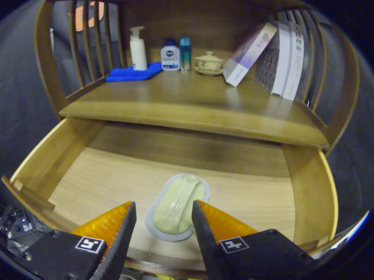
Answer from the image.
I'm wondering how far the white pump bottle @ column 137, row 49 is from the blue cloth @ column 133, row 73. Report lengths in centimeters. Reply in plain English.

The segment joining the blue cloth @ column 133, row 73 and the white pump bottle @ column 137, row 49 has a length of 10.0 cm.

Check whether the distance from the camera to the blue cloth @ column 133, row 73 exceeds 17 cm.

yes

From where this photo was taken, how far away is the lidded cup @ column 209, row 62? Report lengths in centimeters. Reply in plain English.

In camera coordinates, the lidded cup @ column 209, row 62 has a depth of 36.8 cm.

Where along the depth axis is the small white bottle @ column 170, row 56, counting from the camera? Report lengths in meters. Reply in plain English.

The small white bottle @ column 170, row 56 sits 0.403 m from the camera.

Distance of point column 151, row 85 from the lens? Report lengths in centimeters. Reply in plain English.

Point column 151, row 85 sits 32.7 cm from the camera.

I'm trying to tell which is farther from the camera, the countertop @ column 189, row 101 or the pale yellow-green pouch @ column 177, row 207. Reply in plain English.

Between the countertop @ column 189, row 101 and the pale yellow-green pouch @ column 177, row 207, the more distant from the lens is the countertop.

